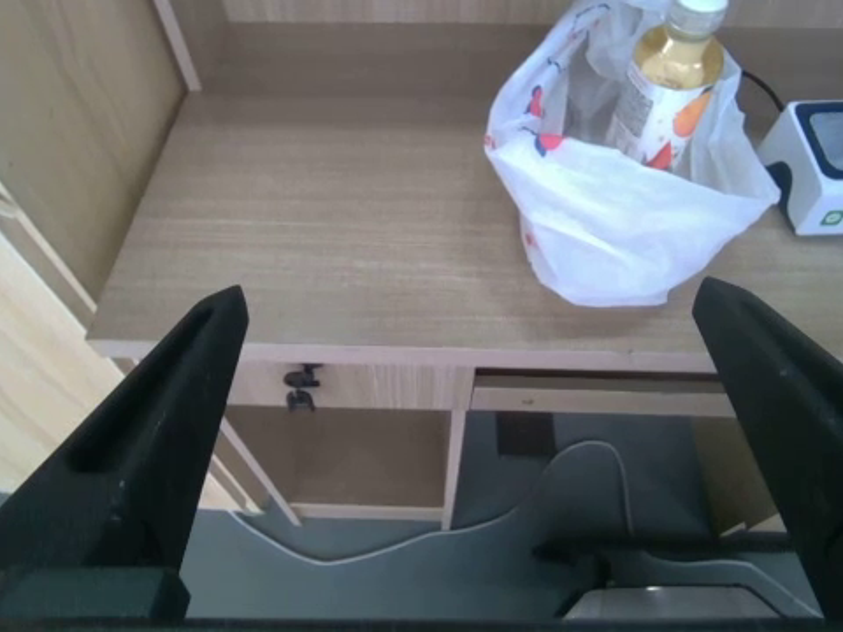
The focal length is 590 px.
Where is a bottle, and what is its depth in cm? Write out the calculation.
Position in the image: (673, 71)
Opposite edges: (631, 64), (710, 90)
Size in pixels = √((710 − 631)² + (90 − 64)²) = 83 px
Physical size ≈ 6.3 cm
Depth = focal length × physical size / size in pixels = 590 × 6.3 / 83 = 44.8 cm
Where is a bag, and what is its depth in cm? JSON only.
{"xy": [627, 225], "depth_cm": 42.6}
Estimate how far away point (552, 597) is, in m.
1.02
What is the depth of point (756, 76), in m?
0.66
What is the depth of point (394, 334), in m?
0.47
